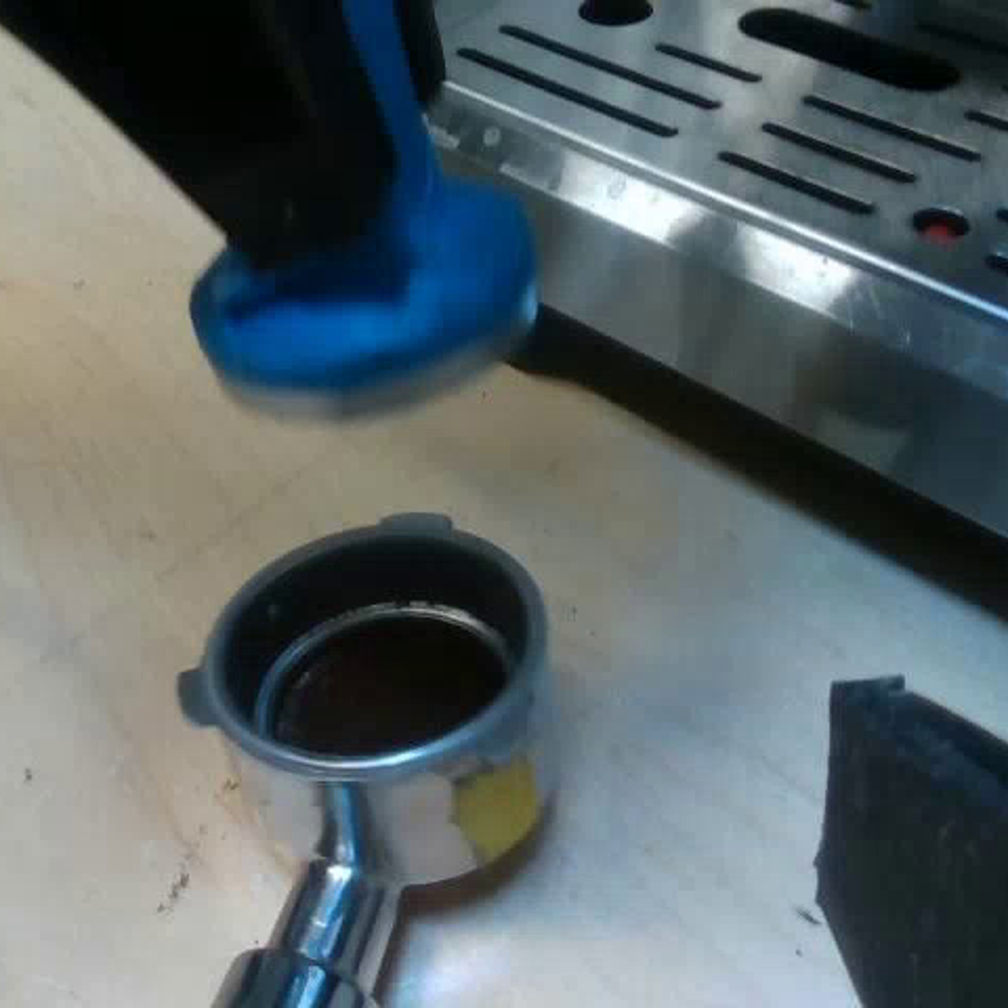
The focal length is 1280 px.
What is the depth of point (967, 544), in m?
0.272
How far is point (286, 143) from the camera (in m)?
0.153
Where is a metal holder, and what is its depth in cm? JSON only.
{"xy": [395, 792], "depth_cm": 20.1}
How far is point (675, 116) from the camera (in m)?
0.294
